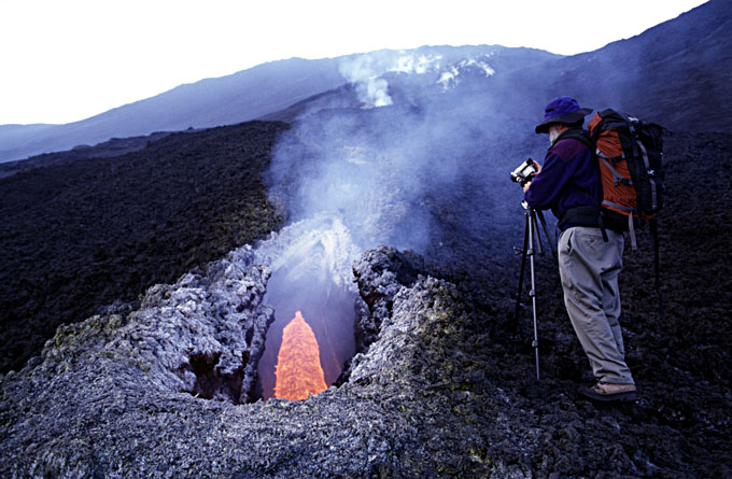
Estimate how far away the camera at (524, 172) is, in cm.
311.9
